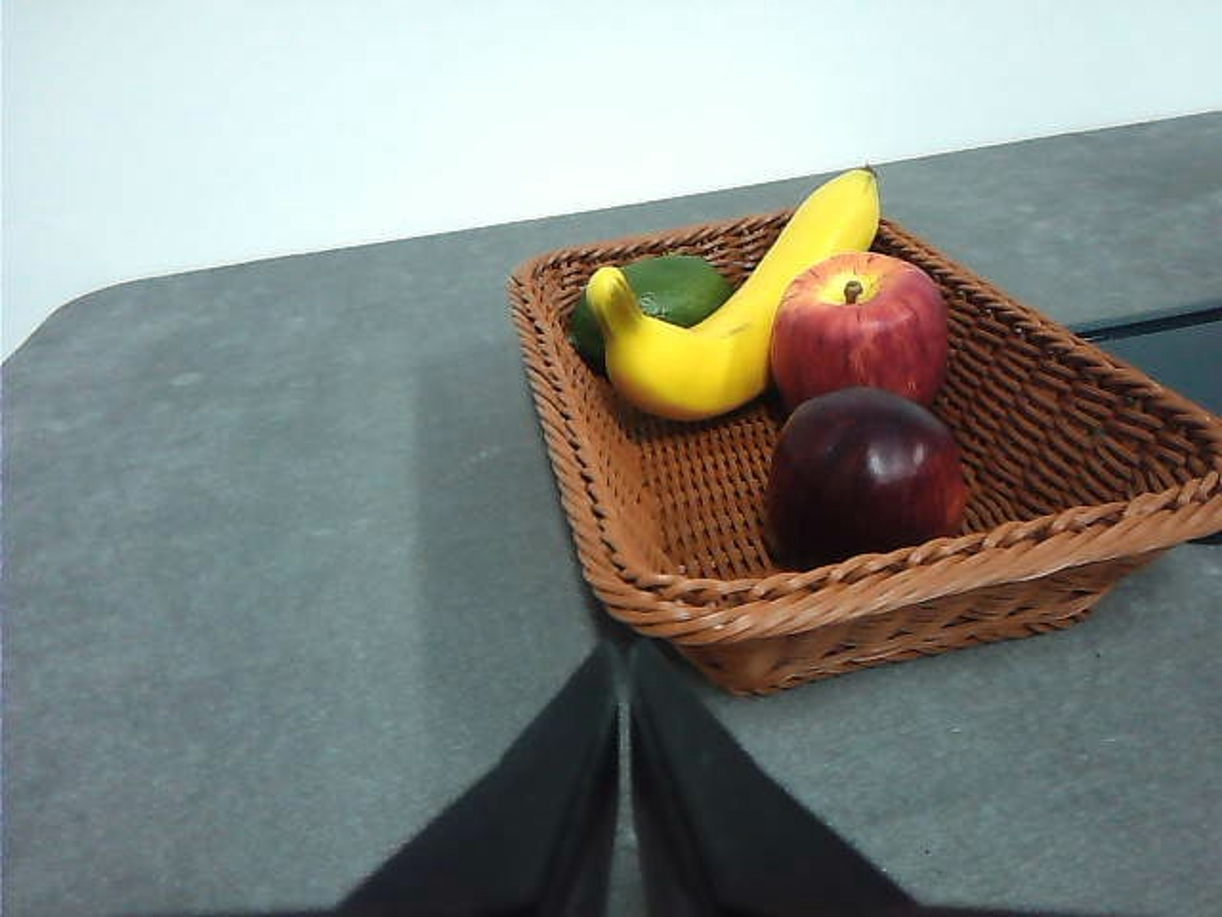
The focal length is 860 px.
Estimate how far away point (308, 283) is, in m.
0.63
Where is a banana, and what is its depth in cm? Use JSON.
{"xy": [701, 371], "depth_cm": 35.5}
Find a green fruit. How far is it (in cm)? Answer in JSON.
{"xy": [680, 291], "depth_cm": 40.8}
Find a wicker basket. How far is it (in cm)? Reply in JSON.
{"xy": [1093, 467], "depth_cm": 29.1}
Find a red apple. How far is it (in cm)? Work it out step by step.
Position in the image: (863, 314)
Opposite edges: (774, 331), (946, 326)
Apparent size = √((946 − 774)² + (331 − 326)²) = 172 px
True size ≈ 6.5 cm
Distance = focal length × true size / apparent size = 860 × 6.5 / 172 = 32.5 cm
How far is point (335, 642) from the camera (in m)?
0.31
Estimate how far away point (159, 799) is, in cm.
25.7
